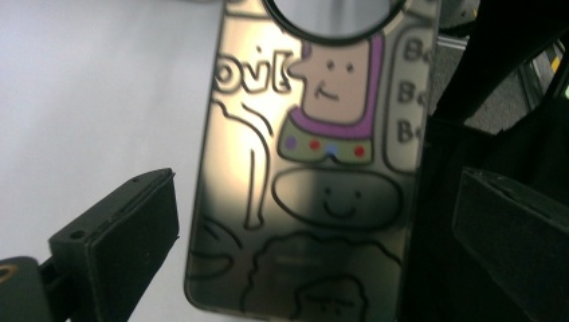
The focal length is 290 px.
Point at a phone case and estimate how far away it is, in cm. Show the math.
Pixel: (317, 114)
Endpoints: (204, 140), (417, 169)
Span in the image = √((417 - 204)² + (169 - 140)²) = 215 px
Physical span ≈ 7.6 cm
Depth = focal length × physical span / span in the image = 290 × 7.6 / 215 = 10.3 cm
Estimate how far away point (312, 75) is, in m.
0.103
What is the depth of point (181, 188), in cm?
19.0
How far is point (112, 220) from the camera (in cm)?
6.3
